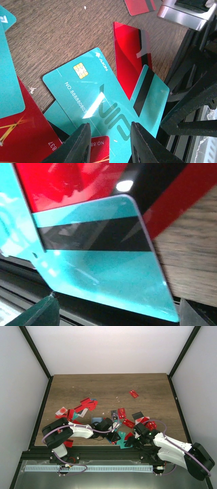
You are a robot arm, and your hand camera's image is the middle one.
According to the wrist camera, the teal striped card @ 103,262 sits relative to the claw's center line at 3.0cm up.
With respect to the gripper tips, the lateral displacement of the teal striped card @ 103,262 is 0.7cm left.
The teal striped card @ 103,262 has a depth from the camera of 7.7cm.
